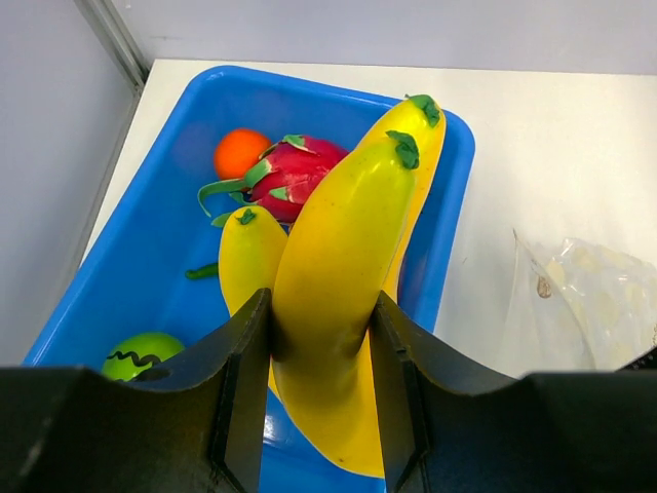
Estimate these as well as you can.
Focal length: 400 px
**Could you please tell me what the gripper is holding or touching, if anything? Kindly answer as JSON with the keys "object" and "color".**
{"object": "elongated toy fruit or vegetable with a green stem", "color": "yellow"}

**Seen from the camera, which is farther off, the blue bin seen at (154,236) or the surface at (349,239)?**
blue bin seen at (154,236)

**Along the viewing direction, how far away is the surface at (59,281), in centimetres? Number only.**
50.8

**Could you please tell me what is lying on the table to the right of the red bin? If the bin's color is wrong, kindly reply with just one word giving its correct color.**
Blue

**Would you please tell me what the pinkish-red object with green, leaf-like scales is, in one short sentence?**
It is a dragon fruit, apparently an artificial one.

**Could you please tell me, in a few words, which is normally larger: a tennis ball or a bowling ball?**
A bowling ball.

